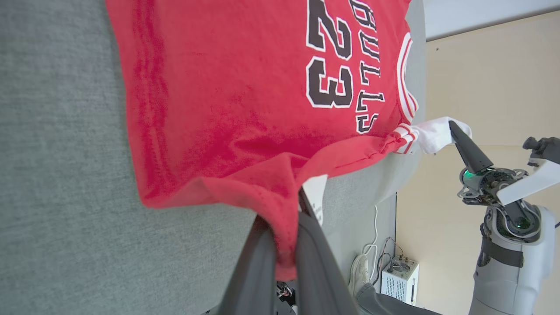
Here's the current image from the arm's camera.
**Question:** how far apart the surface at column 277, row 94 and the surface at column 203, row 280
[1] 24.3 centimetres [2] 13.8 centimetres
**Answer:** [2] 13.8 centimetres

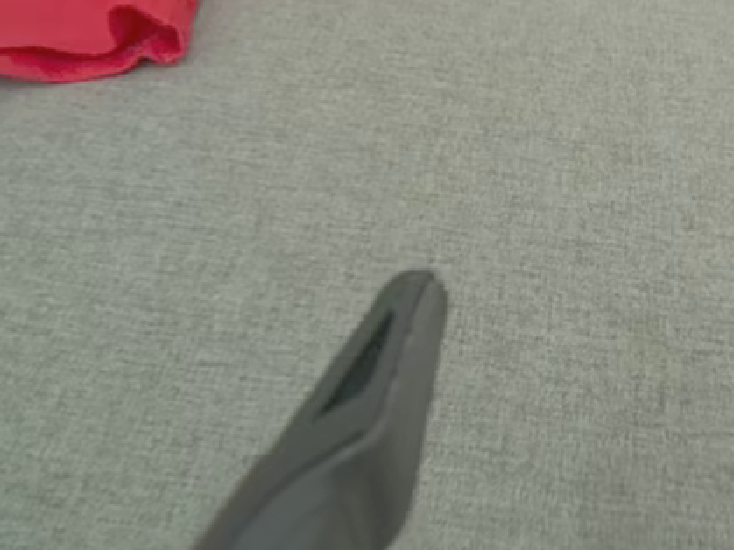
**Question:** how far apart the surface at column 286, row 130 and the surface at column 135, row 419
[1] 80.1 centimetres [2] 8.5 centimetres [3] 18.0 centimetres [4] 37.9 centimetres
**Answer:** [2] 8.5 centimetres

